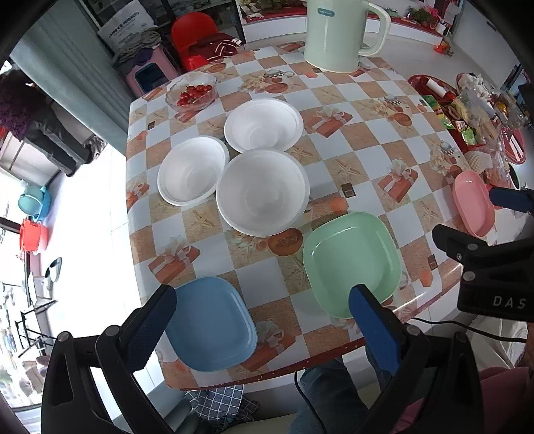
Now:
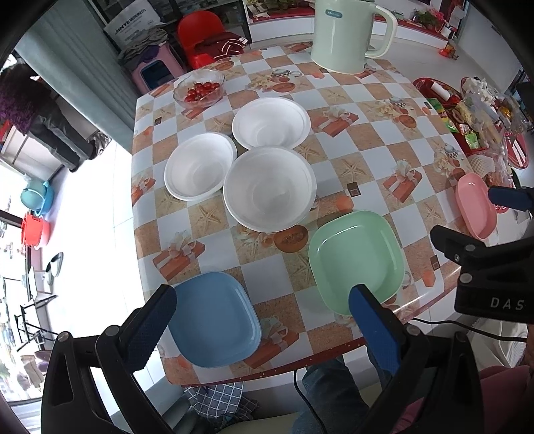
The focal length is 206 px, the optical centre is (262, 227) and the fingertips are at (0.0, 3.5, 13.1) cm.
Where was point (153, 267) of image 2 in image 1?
[148, 273]
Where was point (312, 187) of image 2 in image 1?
[306, 189]
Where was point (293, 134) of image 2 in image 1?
[286, 136]
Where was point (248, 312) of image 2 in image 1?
[244, 316]
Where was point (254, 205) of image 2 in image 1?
[247, 209]
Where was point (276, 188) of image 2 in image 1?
[269, 190]
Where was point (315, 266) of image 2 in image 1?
[310, 269]
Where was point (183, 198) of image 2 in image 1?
[176, 203]
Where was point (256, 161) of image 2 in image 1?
[248, 164]
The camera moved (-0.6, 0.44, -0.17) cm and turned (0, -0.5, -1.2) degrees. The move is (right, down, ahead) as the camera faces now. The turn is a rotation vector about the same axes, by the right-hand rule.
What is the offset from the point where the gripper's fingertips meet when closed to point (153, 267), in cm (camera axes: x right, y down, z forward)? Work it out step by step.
Match in image 1: (148, 273)
Lens distortion: too large to triangulate
Depth by eye ~ 29.7 cm
Right of the camera ~ -17.8 cm
Down from the camera ~ 6.6 cm
From the fingertips = (right, down, depth) - fingertips = (-17.8, 6.6, 29.7) - (0.0, 3.5, 13.1) = (-17.8, 3.1, 16.6) cm
Between the fingers? no
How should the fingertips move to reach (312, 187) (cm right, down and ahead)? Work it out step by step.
Match in image 1: (306, 189)
Lens distortion: small
Corrected for the turn = (306, 189) rotated by (0, 0.5, 1.2) degrees = (309, 190)
Shift in x = 309 - 312 = -3 px, too small to triangulate
Depth by eye ~ 26.8 cm
Right of the camera ~ 6.8 cm
Down from the camera ~ -5.4 cm
From the fingertips = (right, down, depth) - fingertips = (6.8, -5.4, 26.8) - (0.0, 3.5, 13.1) = (6.8, -8.9, 13.7) cm
Between the fingers? no
